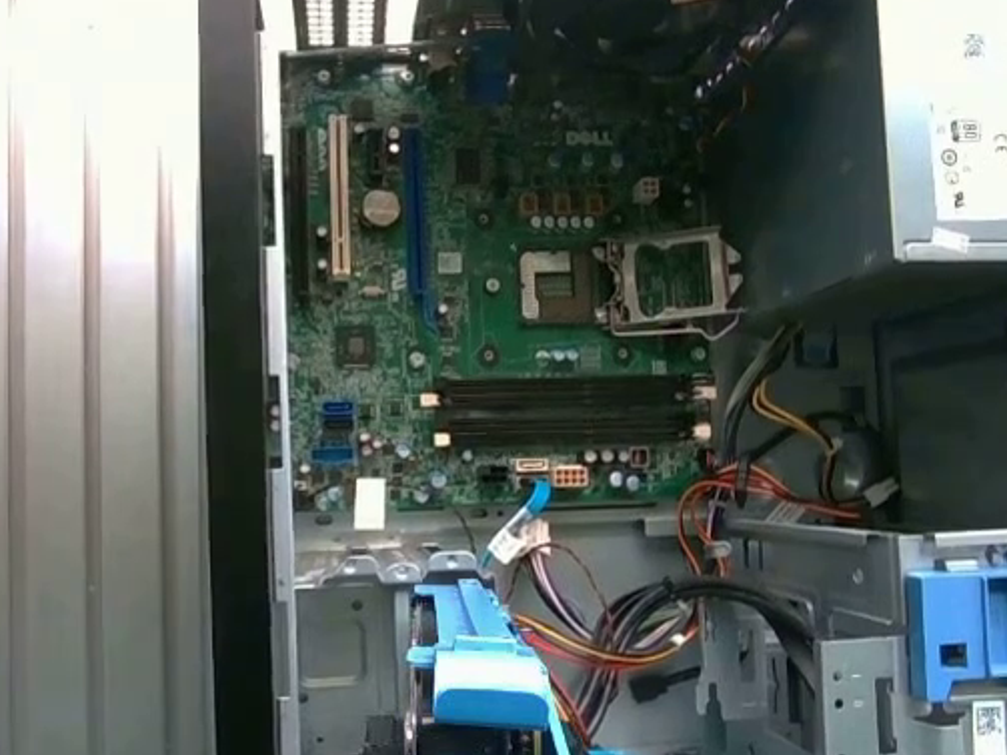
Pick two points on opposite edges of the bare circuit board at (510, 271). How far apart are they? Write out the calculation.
True span ≈ 22.8 cm
Endpoints: (510, 91), (510, 503)
Span in the image = 503 - 91 = 412 px
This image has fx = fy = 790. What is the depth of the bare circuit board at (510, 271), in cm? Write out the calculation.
Depth = focal length * true span / span in the image = 790 * 22.8 / 412 = 43.7 cm
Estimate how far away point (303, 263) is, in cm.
41.8
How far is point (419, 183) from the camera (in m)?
0.43
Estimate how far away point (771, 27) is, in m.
0.38
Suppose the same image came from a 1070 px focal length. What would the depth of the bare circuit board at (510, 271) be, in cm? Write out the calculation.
Depth = focal length * true span / span in the image = 1070 * 22.8 / 412 = 59.2 cm
